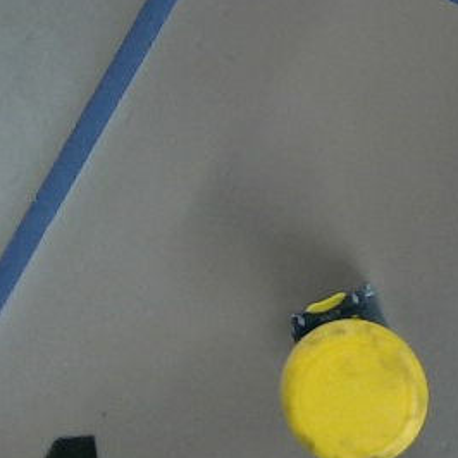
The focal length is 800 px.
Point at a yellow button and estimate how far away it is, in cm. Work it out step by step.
Location: (352, 377)
Edge pixels: (302, 342), (407, 446)
Size in the image = sqrt((407 - 302)**2 + (446 - 342)**2) = 148 px
Actual size ~ 4.0 cm
Depth = focal length * actual size / size in the image = 800 * 4.0 / 148 = 21.6 cm
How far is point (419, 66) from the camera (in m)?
0.283
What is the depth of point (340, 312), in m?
0.275
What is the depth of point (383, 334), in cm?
22.0
